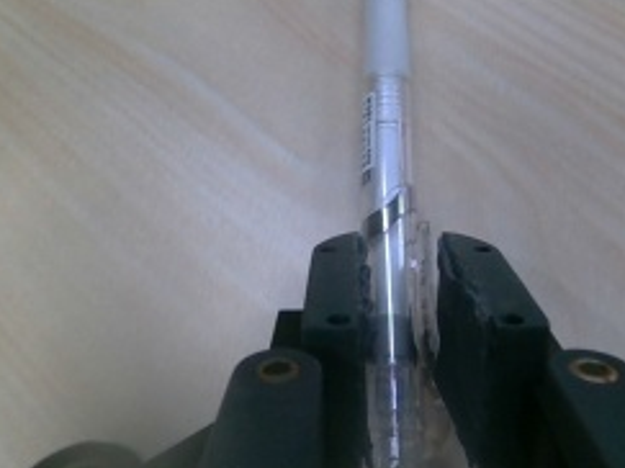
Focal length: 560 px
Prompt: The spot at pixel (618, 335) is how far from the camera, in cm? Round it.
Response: Its depth is about 11 cm.

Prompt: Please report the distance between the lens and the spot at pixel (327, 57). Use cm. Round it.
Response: Roughly 15 cm from the viewpoint.

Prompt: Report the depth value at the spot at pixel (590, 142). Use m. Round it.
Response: About 0.13 m from the camera.

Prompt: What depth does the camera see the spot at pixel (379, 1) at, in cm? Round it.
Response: Maybe 15 cm.

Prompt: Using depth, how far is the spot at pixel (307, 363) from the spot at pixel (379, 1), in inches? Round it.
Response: Straight line: 4 in.

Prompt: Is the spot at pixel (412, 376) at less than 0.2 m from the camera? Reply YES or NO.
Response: YES

